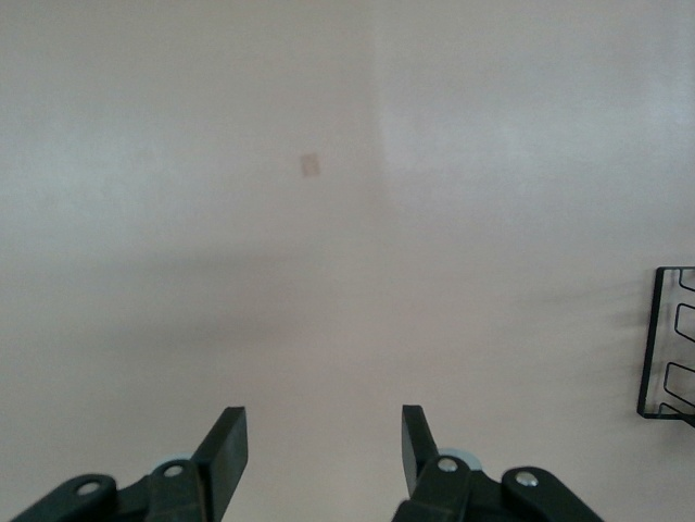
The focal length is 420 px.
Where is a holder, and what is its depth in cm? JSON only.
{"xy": [666, 348], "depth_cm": 60.5}
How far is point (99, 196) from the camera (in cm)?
57.7
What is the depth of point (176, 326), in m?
0.607
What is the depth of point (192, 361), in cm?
61.6
